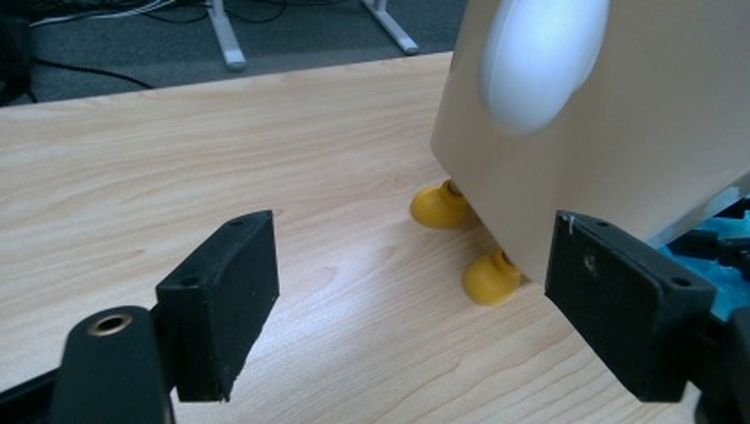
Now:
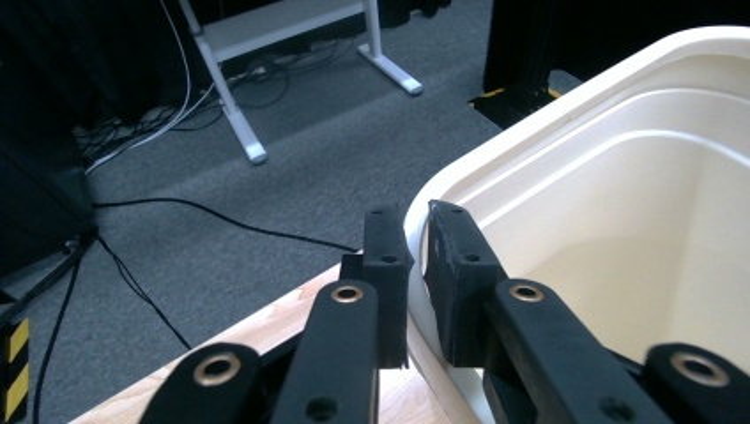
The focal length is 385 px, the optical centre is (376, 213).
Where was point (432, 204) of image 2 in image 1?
moved
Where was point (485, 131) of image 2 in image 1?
hidden
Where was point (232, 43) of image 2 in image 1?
out of view
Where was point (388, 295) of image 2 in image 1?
on the gripper
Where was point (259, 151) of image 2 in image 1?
[238, 58]
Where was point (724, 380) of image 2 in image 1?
on the gripper
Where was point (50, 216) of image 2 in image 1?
out of view
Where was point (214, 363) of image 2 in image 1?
on the gripper
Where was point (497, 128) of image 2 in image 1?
hidden
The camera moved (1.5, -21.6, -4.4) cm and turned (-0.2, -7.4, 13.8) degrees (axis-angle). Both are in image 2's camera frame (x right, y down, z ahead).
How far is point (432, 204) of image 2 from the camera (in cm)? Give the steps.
Match in image 1: it moved, so can't triangulate
Depth ≈ 11.3 cm
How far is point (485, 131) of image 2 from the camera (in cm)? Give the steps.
Match in image 1: hidden, so can't triangulate
Depth ≈ 151.9 cm
